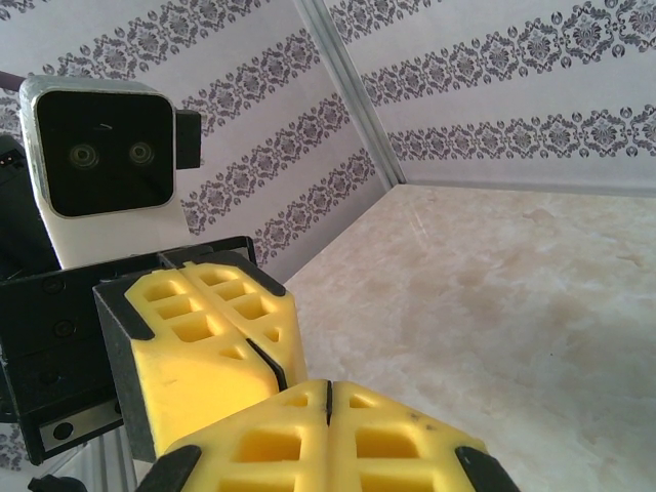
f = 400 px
Can you measure the surface at x=587, y=163 to the surface at x=519, y=30 in meters? Leave out the unit. 0.212
Depth to the surface at x=555, y=414, please. [meters] Leave out the unit. 0.355
In the actual world, the surface at x=578, y=163 is how far from the surface at x=273, y=332 in meters? Leave out the unit. 0.628
Distance of the surface at x=587, y=163 from the lens in meters? Leave out the unit. 0.577
If I'm looking through this camera, how far away is the surface at x=334, y=78 in meters? Leave out the unit. 0.830
Would you say the surface at x=519, y=30 is behind the surface at x=273, y=332, depth-wise, from the camera's view? yep
